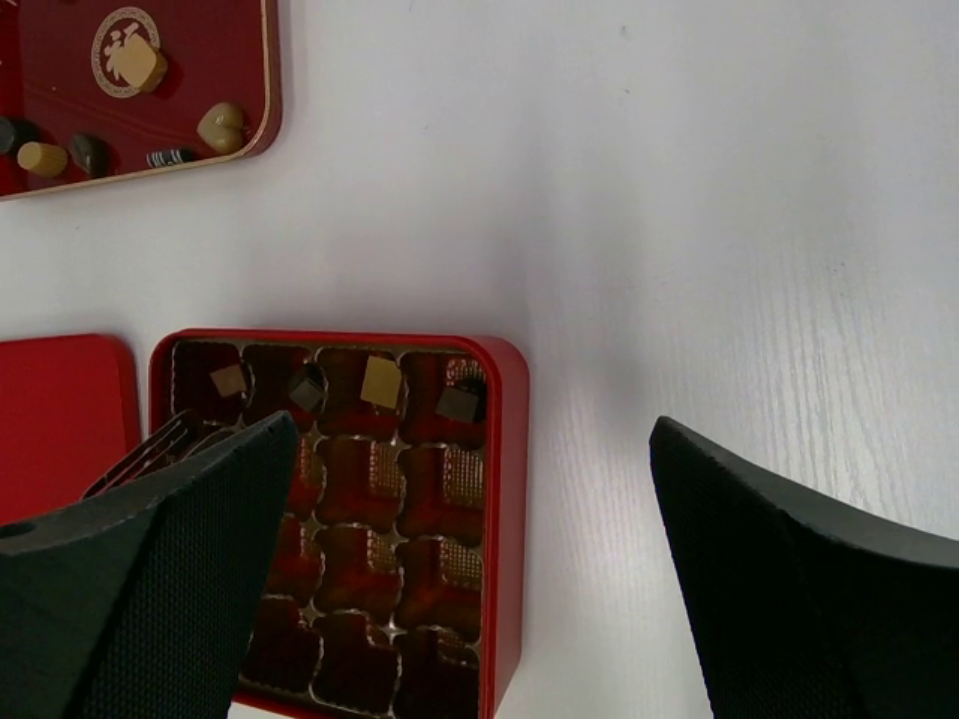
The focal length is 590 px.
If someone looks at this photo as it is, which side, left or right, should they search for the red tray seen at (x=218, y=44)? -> left
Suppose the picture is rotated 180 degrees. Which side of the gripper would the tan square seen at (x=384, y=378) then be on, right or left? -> right
